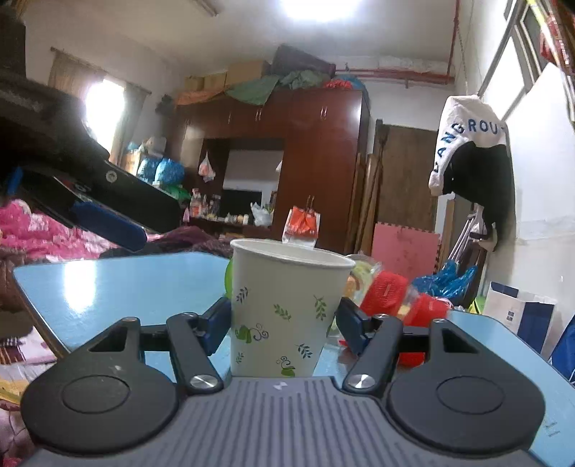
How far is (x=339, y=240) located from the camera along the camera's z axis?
2.453 meters

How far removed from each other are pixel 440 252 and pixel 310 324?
2.857m

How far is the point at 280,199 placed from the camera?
270.1 cm

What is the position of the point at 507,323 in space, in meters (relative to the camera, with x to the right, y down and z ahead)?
(0.607, 0.220, 0.520)

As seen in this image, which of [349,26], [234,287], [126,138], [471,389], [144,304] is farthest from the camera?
[126,138]

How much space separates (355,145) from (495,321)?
92.56 inches

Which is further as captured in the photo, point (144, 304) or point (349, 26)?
point (349, 26)

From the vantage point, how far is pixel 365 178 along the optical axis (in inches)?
105.98

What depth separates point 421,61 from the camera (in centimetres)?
243.0

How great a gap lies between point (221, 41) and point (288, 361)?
4004mm

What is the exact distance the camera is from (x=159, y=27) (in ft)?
8.291

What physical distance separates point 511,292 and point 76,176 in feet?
3.443

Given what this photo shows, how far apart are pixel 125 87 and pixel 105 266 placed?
4.138 metres

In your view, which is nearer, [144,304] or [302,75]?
[144,304]

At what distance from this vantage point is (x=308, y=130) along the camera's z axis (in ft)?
8.455

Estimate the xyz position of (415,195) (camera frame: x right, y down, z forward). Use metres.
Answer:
(1.412, -0.509, 2.636)

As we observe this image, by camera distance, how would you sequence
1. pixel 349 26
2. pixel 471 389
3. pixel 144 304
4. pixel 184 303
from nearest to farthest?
pixel 471 389 < pixel 144 304 < pixel 184 303 < pixel 349 26

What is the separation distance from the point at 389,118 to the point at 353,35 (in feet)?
3.690

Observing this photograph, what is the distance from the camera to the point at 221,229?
3045mm

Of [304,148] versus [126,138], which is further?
[126,138]

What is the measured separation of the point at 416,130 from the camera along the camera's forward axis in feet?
8.603

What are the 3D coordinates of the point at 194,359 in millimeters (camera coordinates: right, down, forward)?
(-25, 32, 67)

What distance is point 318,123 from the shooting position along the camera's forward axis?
8.328ft
